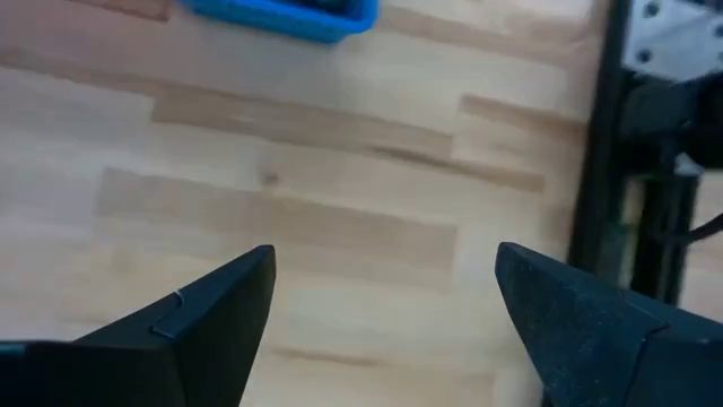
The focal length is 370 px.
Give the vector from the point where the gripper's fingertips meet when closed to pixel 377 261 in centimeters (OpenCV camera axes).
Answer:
(0.1, 1.8, 12.6)

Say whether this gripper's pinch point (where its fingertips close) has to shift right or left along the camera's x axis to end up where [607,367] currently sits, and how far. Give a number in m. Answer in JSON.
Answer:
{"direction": "right", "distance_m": 0.038}

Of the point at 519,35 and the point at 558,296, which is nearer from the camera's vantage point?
the point at 558,296

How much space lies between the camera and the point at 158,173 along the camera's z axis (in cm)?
21.3

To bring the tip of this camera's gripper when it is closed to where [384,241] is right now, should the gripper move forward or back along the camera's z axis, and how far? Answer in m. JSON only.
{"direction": "forward", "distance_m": 0.126}

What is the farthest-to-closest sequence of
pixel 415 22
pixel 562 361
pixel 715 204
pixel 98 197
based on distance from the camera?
1. pixel 715 204
2. pixel 415 22
3. pixel 98 197
4. pixel 562 361

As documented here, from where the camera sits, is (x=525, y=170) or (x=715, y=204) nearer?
(x=525, y=170)

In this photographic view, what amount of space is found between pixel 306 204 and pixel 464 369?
0.153 m

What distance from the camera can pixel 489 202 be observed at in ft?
0.805

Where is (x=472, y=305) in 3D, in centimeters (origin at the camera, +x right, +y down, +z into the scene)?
(7.5, 6.8, 24.6)

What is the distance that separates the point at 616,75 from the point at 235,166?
0.254m

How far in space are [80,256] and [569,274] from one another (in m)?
0.243

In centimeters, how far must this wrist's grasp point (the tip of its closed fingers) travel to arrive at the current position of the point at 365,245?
12.5

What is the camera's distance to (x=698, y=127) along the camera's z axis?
184 mm

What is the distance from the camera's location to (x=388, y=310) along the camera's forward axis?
237 mm

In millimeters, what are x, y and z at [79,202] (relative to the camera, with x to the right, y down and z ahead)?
(-160, -1, 207)

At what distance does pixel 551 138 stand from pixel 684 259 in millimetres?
129

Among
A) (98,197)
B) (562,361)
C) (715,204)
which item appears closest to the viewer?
(562,361)

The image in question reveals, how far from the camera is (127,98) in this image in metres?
0.209

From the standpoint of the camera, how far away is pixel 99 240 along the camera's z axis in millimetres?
210

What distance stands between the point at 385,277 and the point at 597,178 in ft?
0.520

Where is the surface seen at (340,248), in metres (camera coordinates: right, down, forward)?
(-0.012, 0.027, 0.231)

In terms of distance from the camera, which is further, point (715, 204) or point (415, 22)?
point (715, 204)

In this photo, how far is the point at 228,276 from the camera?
8.2 cm

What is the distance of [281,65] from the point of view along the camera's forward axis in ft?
0.729

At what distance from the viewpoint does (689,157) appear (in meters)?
0.204

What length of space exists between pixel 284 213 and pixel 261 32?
109mm
